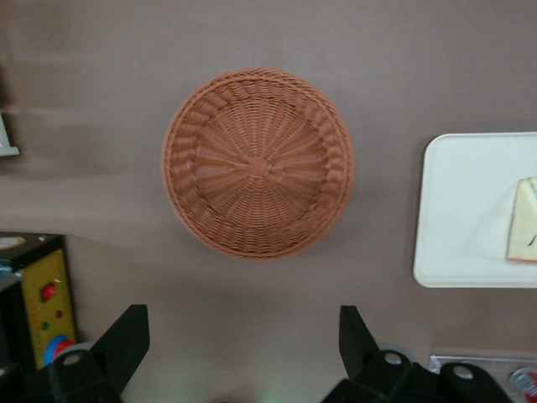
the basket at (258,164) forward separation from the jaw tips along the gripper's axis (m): 0.385
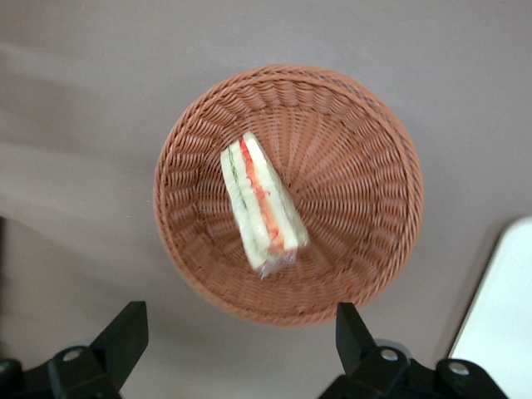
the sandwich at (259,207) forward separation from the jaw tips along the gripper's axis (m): 0.149
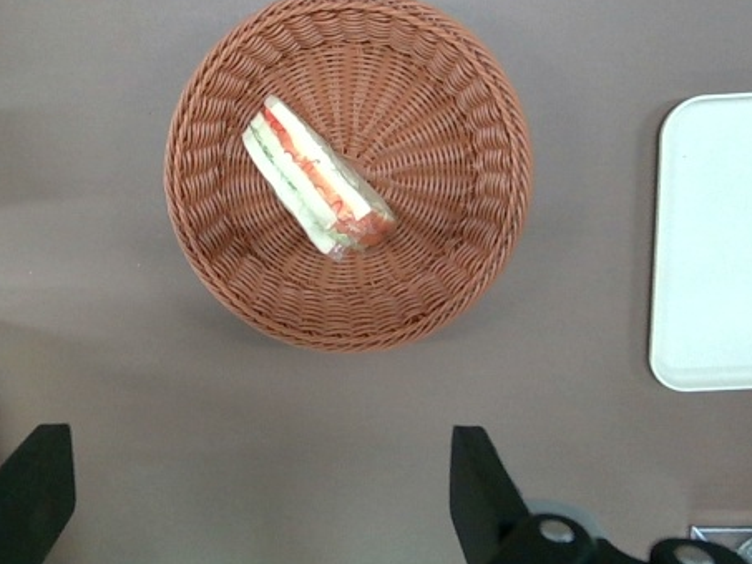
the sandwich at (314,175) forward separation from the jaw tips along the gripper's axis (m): 0.321
